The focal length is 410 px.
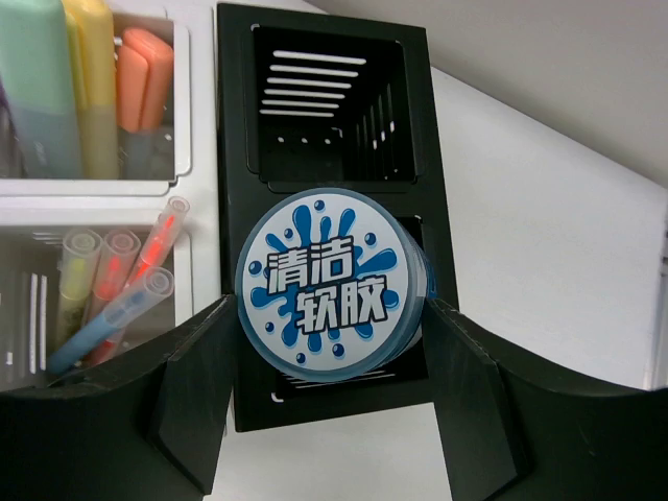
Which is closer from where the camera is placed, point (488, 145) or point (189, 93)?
point (189, 93)

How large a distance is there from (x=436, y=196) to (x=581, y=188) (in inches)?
10.68

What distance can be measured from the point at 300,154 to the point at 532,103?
9.47 inches

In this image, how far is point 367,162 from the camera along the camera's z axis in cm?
25.8

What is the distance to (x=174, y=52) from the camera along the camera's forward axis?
175 mm

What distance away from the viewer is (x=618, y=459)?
0.161 feet

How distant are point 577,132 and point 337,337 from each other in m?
0.388

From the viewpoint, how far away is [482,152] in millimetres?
367

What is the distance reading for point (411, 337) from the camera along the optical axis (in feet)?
0.458

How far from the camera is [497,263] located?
1.161 feet

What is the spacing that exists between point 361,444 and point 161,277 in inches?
8.29

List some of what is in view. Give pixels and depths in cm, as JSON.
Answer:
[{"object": "black holder", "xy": [416, 125], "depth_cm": 20.4}, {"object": "small round jar", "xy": [332, 283], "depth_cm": 14.0}]

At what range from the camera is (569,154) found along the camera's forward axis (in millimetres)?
393

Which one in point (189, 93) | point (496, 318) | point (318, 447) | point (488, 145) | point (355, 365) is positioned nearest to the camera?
point (355, 365)

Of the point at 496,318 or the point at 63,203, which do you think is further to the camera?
the point at 496,318

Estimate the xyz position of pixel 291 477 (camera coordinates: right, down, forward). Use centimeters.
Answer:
(-2.7, 15.9, 28.4)

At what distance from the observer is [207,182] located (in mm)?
171

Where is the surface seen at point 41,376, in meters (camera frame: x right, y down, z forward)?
(-0.150, 0.066, 0.211)
